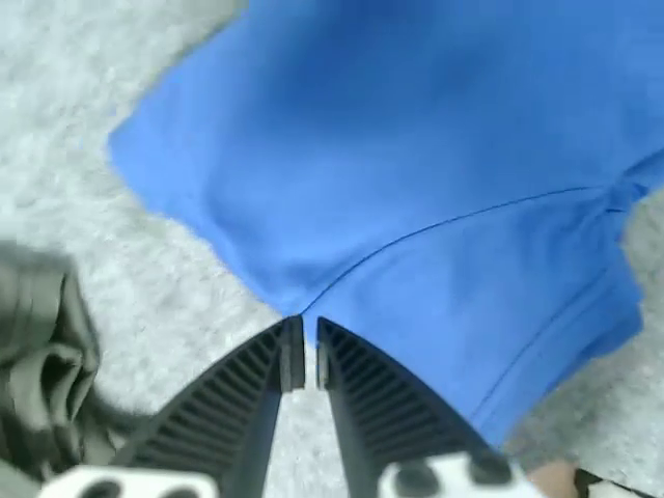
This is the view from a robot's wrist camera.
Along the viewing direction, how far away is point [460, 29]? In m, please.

0.176 m or so.

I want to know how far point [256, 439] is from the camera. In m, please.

About 0.096 m from the camera.

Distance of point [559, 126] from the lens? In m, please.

Looks like 0.184 m.

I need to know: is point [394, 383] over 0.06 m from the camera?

Yes.

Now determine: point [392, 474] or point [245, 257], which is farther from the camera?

Point [245, 257], by depth.

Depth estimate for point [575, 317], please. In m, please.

The camera is 0.205 m from point [575, 317].

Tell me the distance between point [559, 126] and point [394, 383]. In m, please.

The distance is about 0.136 m.

